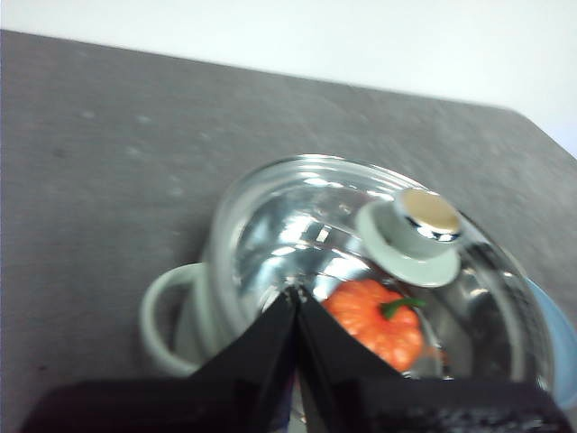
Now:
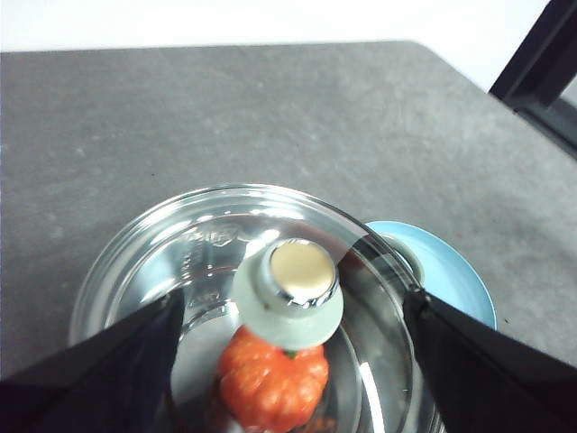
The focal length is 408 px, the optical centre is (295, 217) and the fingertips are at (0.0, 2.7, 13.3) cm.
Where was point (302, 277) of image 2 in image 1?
[428, 216]
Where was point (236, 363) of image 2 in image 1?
[337, 308]
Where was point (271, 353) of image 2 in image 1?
[369, 308]
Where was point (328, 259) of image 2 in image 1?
[451, 210]
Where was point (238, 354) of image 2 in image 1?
[339, 302]
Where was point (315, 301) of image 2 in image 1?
[438, 236]
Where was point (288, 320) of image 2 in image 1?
[405, 257]
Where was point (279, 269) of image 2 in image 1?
[407, 205]
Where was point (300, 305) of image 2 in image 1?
[424, 236]
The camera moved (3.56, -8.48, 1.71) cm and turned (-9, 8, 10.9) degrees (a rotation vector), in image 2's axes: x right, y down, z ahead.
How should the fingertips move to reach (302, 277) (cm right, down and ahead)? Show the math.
Match in image 1: (428, 216)
Lens distortion: small
With the camera's turn undone = (428, 216) rotated by (9, -8, -10.9) degrees = (361, 133)
Parallax in y = 133 - 277 = -144 px
Pixels from centre = 133 - 217 = -84 px
Depth = (focal length * move down - pixels from centre * move ahead) / parallax = (408 * (-8.48) - (-84) * 1.71) / (-144) = (-3459.84 - (-143.64)) / (-144) = -3316.2 / (-144) = 23.0 cm
Right of the camera = (x - centre x) * depth / focal length = (302 - 295) * 23.0 / 408 = 0.4 cm
Down from the camera = (y - centre y) * depth / focal length = (277 - 217) * 23.0 / 408 = 3.4 cm
Offset = (right, down, depth) - fingertips = (0.4, 3.4, 23.0) - (0.0, 2.7, 13.3) = (0.4, 0.7, 9.7) cm
Would the fingertips close on that exact spot? no
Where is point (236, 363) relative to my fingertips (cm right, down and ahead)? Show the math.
Match in image 1: (337, 308)
Lens distortion: small
With the camera's turn undone = (337, 308) rotated by (9, -8, -10.9) degrees = (290, 238)
Parallax in y = 238 - 363 = -125 px
Pixels from centre = 238 - 217 = 21 px
Depth = (focal length * move down - pixels from centre * move ahead) / parallax = (408 * (-8.48) - 21 * 1.71) / (-125) = (-3459.84 - 35.91) / (-125) = -3495.75 / (-125) = 28.0 cm
Right of the camera = (x - centre x) * depth / focal length = (236 - 295) * 28.0 / 408 = -4.0 cm
Down from the camera = (y - centre y) * depth / focal length = (363 - 217) * 28.0 / 408 = 10.0 cm
Offset = (right, down, depth) - fingertips = (-4.0, 10.0, 28.0) - (0.0, 2.7, 13.3) = (-4.0, 7.3, 14.7) cm
Would the fingertips close on that exact spot? no
